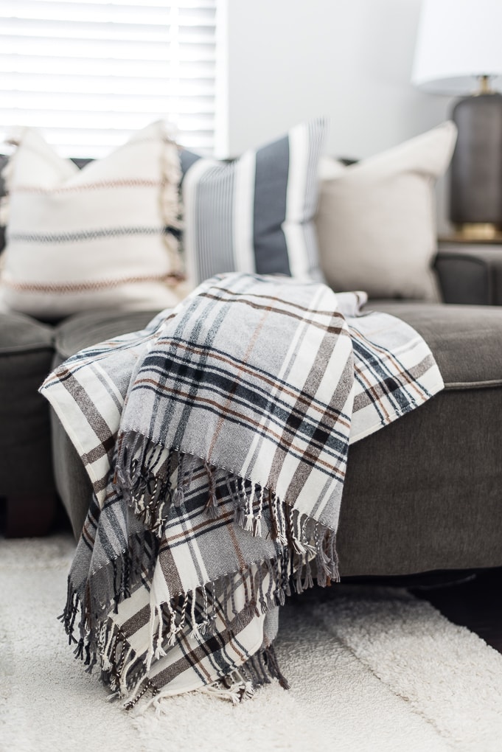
Query: Give an estimate of the overall length of the sofa cushion at pixel x=383, y=219. In feet, please.
Result: It's about 1.6 ft long.
Query: The black and white striped pillow at pixel x=254, y=209 width? In feet, please.
Result: 1.6 ft or so.
Query: Estimate the distance that separates the sofa cushion at pixel x=383, y=219 and the plaid throw blanket at pixel x=222, y=472. In feet, please.
Result: I get 4.0 ft.
